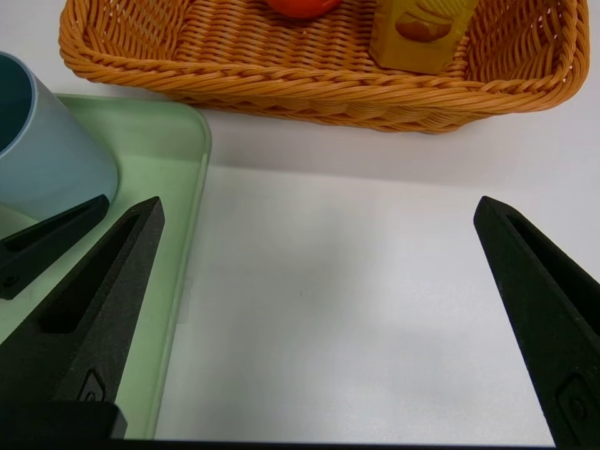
(1) the depth at pixel (549, 87)?
A) 21 centimeters
B) 32 centimeters
Solution: A)
(2) Pixel (145, 238) and pixel (591, 99): distance?
A) 66 centimeters
B) 35 centimeters
Solution: B)
(3) which one is more distant pixel (591, 99) or pixel (18, 317)
A) pixel (591, 99)
B) pixel (18, 317)
Solution: A)
(4) Tell me which of pixel (574, 290) and pixel (59, 186) sits nearer to the lens.
A) pixel (59, 186)
B) pixel (574, 290)
Solution: B)
